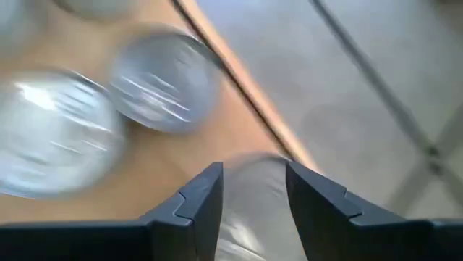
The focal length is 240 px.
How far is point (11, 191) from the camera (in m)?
0.162
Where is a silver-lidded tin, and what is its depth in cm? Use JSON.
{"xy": [61, 127], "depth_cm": 18.0}
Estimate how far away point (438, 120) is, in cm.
166.1
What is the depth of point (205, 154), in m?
0.210
